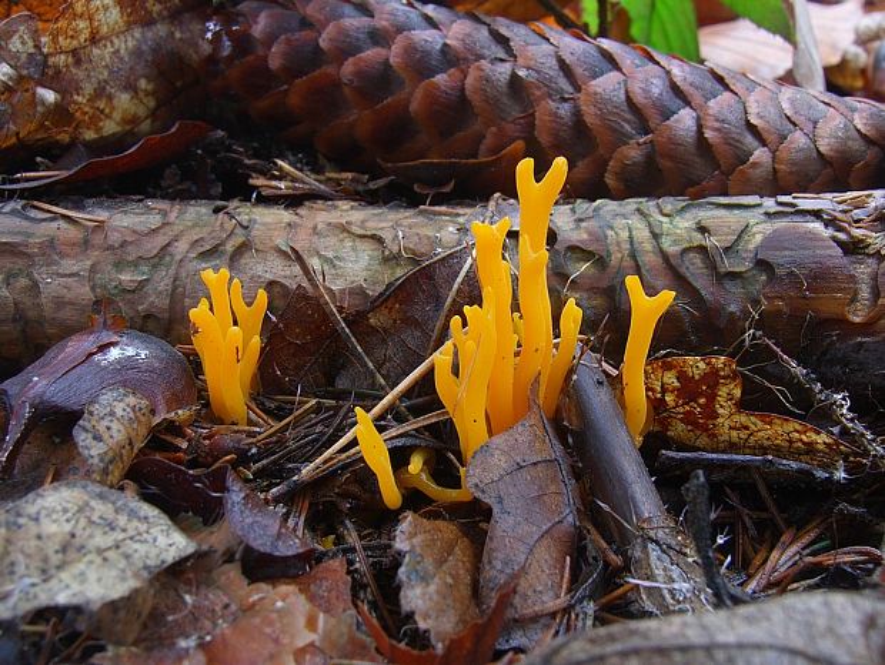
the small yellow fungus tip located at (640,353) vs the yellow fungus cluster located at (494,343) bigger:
the yellow fungus cluster
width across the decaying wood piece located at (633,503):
0.9 centimeters
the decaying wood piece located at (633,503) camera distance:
19.0 centimeters
